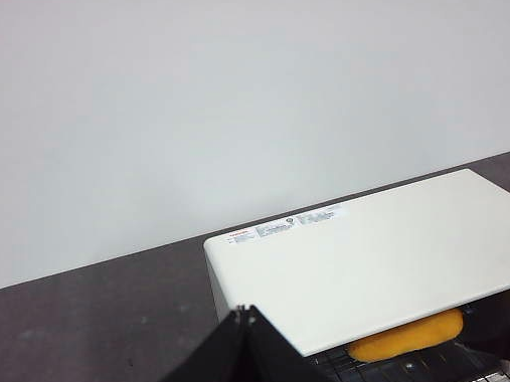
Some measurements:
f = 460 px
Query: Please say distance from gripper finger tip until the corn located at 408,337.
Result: 325 mm
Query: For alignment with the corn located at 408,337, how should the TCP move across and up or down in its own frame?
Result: right: 144 mm; down: 162 mm
